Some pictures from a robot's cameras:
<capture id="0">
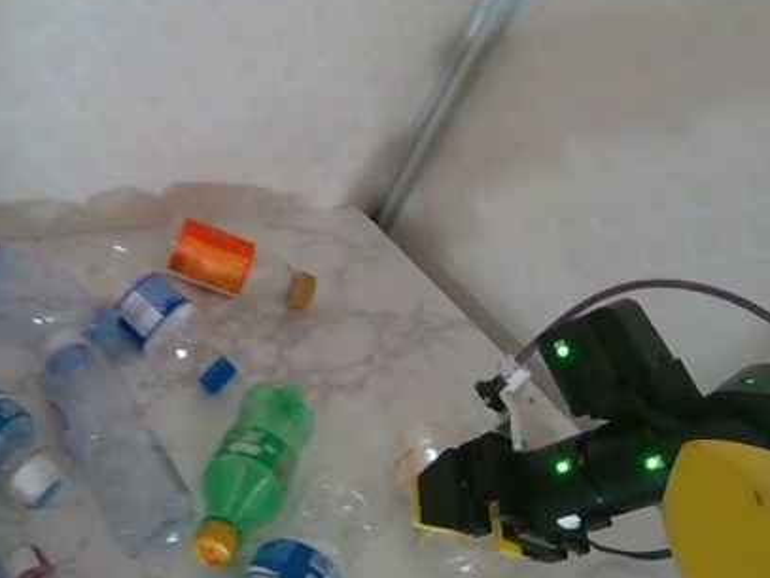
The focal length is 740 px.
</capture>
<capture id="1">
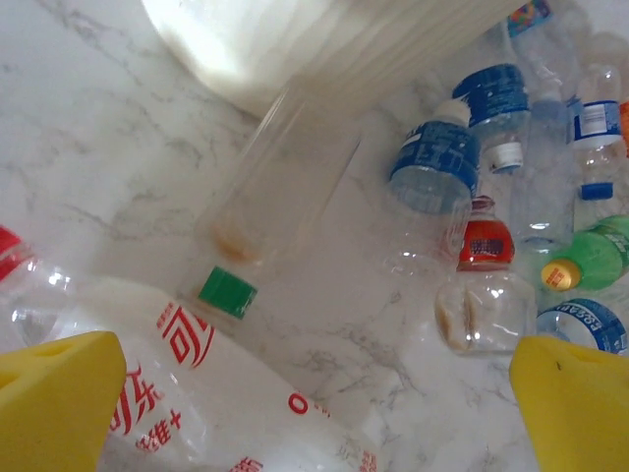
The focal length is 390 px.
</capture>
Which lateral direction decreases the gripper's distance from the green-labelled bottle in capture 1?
right
